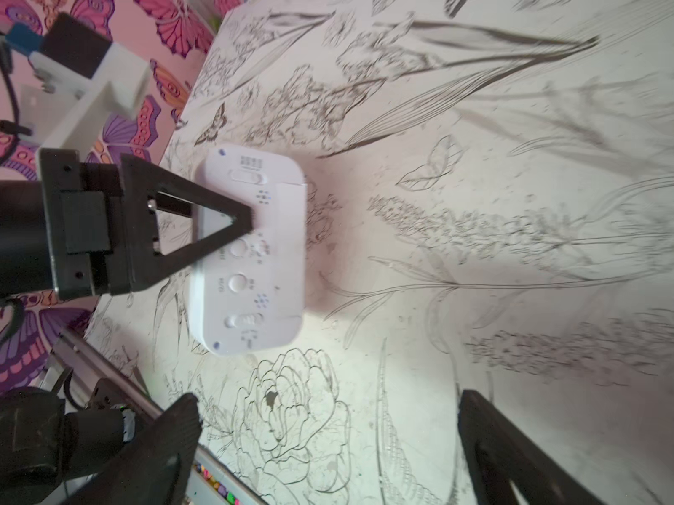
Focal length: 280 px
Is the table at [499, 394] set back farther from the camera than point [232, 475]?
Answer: No.
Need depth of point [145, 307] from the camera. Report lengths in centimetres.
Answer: I'd say 43.1 cm.
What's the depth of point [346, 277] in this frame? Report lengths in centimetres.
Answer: That's 28.6 cm.
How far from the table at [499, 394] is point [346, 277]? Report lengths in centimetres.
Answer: roughly 14.9 cm
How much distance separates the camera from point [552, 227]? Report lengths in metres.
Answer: Roughly 0.218 m.
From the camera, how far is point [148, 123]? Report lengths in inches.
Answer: I'd say 24.1 in.
